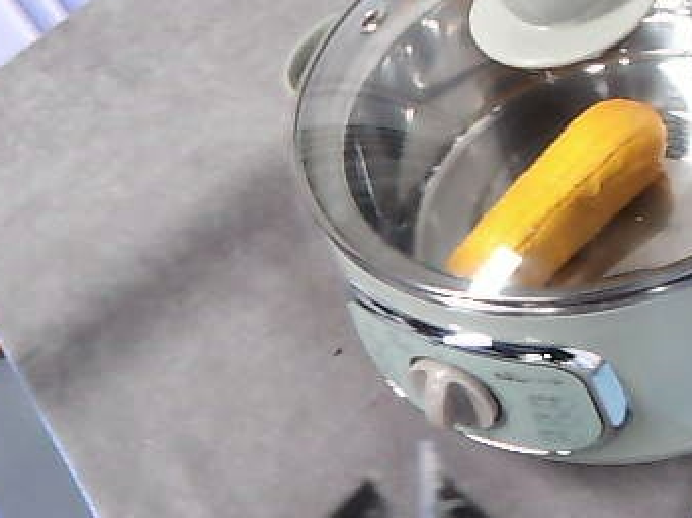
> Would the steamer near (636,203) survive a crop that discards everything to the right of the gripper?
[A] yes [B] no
[B]
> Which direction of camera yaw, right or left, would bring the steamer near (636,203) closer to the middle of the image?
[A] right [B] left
[A]
